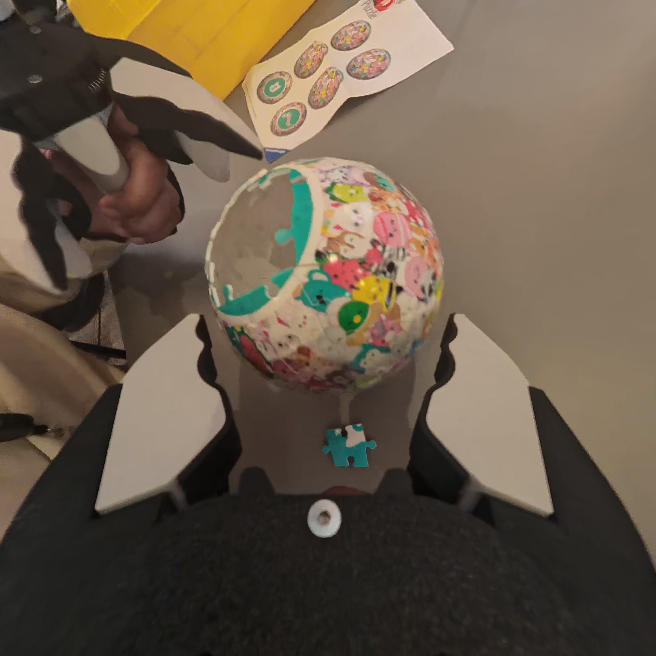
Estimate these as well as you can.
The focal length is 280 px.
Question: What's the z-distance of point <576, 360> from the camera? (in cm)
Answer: ~17.1 centimeters

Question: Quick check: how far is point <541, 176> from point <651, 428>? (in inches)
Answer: ~7.0 inches

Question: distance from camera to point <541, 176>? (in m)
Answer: ~0.204 meters

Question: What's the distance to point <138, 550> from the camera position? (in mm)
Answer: ~45 millimeters

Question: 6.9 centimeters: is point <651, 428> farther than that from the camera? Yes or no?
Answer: Yes

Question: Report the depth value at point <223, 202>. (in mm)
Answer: ~315 millimeters

